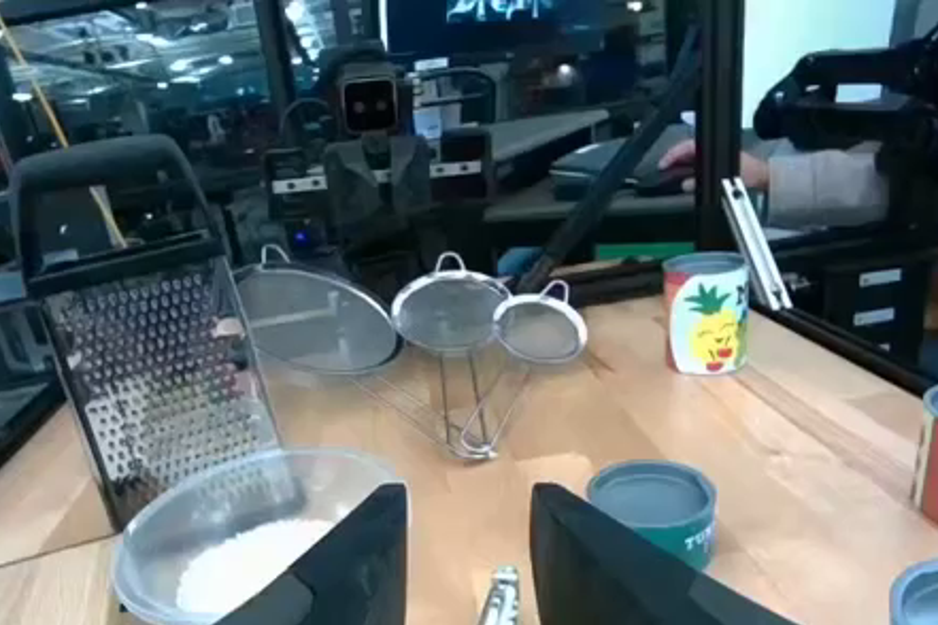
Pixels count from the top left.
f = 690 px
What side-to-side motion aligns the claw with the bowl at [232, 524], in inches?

Should be 4.5 inches to the left.

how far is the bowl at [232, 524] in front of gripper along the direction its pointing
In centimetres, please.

Roughly 27.4 centimetres.

